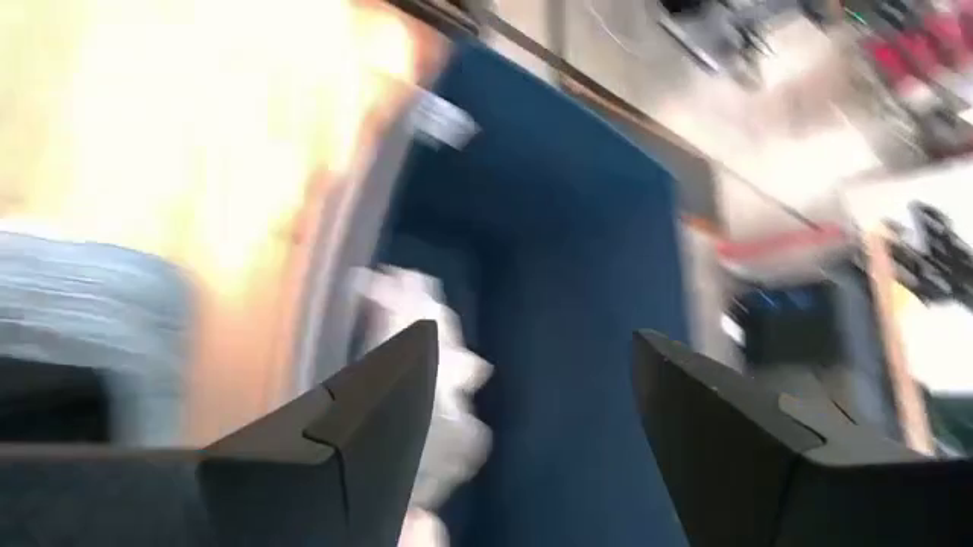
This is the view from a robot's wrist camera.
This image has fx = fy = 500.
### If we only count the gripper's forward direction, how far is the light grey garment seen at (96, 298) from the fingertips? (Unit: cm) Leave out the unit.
19.3

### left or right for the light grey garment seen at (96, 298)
left

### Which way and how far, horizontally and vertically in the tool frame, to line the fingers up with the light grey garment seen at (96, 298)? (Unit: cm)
left 26.1, down 6.9

